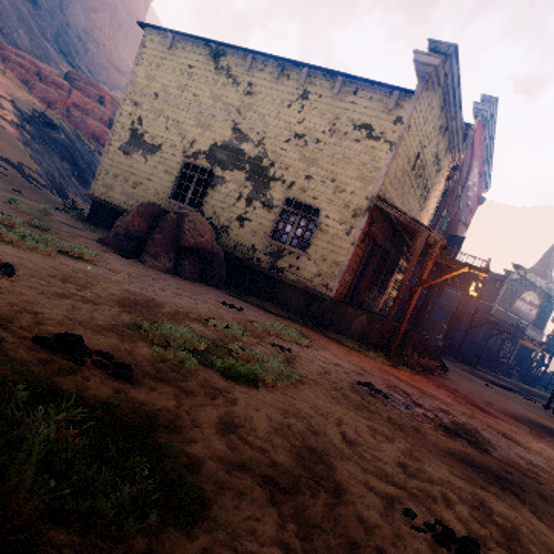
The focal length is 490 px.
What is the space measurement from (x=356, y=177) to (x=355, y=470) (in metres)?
12.2

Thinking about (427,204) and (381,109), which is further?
(427,204)

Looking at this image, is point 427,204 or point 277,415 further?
point 427,204

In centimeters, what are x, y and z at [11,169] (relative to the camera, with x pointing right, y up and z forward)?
(-1119, 439, 2179)

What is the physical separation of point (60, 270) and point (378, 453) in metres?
5.53

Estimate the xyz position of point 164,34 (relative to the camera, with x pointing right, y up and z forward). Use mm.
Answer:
(-3816, 8163, 18147)

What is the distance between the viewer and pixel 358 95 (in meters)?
15.2

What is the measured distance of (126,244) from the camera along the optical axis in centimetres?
1328

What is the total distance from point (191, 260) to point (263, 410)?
9781mm

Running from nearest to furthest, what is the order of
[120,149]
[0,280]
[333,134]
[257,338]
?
1. [0,280]
2. [257,338]
3. [333,134]
4. [120,149]

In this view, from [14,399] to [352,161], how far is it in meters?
13.5

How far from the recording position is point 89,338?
4.50 m

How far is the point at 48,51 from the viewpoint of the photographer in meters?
55.2

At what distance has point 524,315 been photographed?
44159 mm

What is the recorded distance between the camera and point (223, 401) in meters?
4.09

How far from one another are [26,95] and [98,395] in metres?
35.4

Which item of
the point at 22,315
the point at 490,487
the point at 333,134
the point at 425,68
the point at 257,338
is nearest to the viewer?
the point at 22,315

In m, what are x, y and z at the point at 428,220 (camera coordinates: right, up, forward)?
(7.10, 2.54, 23.25)

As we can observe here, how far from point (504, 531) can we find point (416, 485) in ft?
2.42

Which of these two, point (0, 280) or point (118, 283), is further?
point (118, 283)

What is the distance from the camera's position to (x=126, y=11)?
84.3 metres

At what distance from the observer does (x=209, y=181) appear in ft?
55.6

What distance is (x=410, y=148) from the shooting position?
52.1 ft
